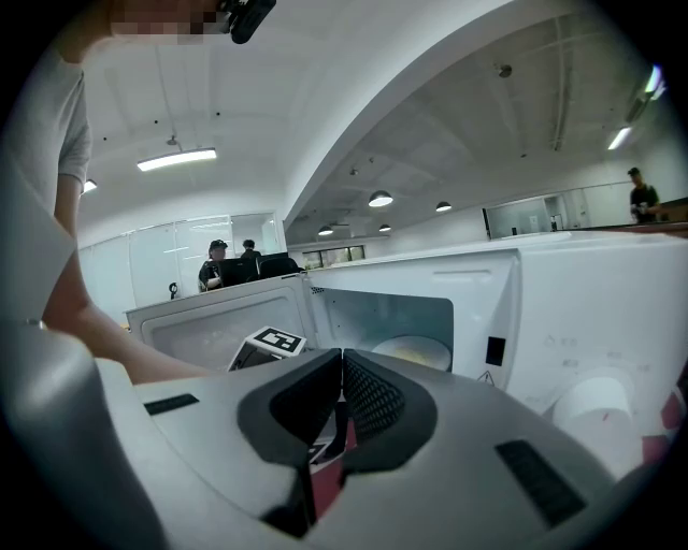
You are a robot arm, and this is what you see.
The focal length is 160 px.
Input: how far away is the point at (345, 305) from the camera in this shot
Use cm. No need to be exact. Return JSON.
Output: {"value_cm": 40}
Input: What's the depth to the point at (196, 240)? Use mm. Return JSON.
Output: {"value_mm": 2366}
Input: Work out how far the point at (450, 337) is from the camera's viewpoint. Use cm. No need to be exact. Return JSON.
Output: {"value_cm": 32}
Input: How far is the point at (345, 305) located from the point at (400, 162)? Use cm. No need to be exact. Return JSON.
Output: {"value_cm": 448}
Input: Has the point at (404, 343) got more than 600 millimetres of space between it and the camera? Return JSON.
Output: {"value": false}
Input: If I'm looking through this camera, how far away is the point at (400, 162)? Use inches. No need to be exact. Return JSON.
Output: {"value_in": 139}
